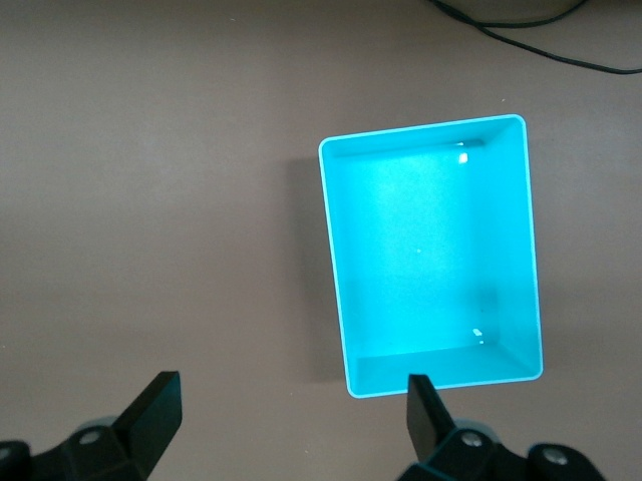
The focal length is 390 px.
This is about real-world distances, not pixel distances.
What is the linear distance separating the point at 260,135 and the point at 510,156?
1.090 ft

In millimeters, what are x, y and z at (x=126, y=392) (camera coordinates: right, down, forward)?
(-306, 234, 599)

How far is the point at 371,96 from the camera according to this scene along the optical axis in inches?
21.34

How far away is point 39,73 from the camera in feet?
1.824

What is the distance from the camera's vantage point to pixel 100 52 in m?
0.550

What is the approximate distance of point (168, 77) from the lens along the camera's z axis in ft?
1.804

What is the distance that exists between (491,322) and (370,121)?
33.7 centimetres

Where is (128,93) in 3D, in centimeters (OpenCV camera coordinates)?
(-28.0, -21.4, 55.4)

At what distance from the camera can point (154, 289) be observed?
58.1cm

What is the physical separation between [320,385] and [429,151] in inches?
14.93

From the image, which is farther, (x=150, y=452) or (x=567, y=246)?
(x=567, y=246)

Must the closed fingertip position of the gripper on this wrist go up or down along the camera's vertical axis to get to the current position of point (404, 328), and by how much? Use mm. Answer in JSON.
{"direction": "down", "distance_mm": 67}

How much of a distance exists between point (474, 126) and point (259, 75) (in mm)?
300

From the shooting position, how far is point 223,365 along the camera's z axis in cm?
58.9

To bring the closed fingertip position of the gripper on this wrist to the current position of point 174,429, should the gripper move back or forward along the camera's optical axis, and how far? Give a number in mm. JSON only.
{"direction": "back", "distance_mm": 20}

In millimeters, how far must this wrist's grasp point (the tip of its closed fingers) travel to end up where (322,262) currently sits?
405

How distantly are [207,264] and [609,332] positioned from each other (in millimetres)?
598

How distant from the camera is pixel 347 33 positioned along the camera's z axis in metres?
0.535

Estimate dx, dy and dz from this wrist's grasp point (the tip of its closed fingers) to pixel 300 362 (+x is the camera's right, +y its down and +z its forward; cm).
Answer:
(-2.4, 12.1, 42.0)

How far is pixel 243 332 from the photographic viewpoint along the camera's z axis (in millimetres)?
582

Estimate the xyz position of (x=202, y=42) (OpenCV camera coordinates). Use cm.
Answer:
(-17.1, -28.2, 54.3)

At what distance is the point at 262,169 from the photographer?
1.830 ft

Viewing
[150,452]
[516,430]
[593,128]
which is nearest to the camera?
[150,452]

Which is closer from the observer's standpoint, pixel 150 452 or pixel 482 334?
pixel 150 452

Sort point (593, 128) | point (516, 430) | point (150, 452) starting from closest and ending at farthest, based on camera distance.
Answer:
point (150, 452)
point (593, 128)
point (516, 430)

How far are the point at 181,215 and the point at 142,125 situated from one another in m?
0.141

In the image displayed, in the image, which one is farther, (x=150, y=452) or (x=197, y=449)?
(x=197, y=449)
